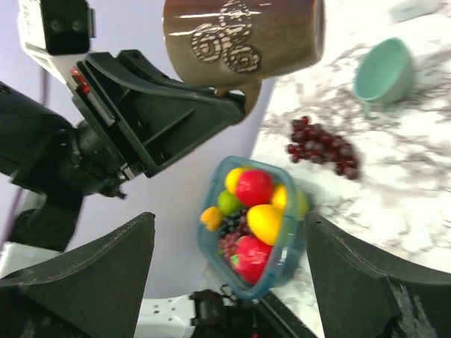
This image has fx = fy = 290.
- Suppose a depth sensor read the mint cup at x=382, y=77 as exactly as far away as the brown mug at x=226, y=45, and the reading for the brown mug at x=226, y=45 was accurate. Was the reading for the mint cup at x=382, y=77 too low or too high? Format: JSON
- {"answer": "too low"}
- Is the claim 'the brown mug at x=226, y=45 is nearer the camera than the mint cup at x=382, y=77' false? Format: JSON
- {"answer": "no"}
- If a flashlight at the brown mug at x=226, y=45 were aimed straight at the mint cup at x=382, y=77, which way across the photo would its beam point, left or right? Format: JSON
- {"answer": "right"}
